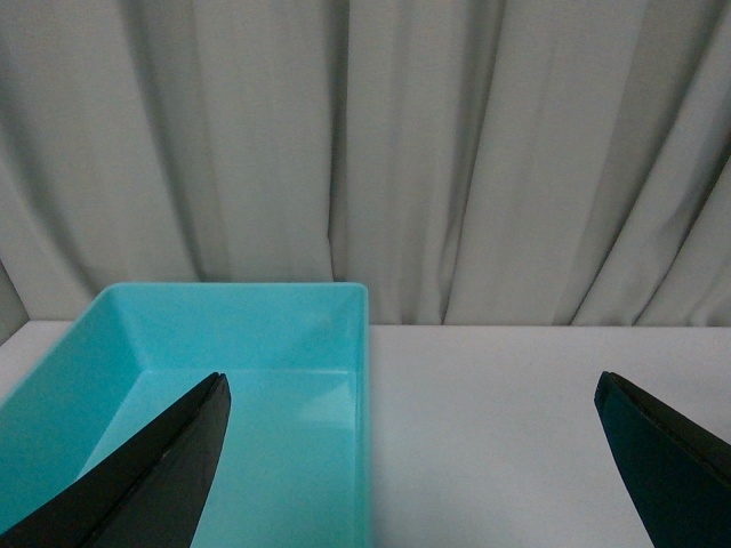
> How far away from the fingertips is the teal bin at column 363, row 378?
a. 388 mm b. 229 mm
b
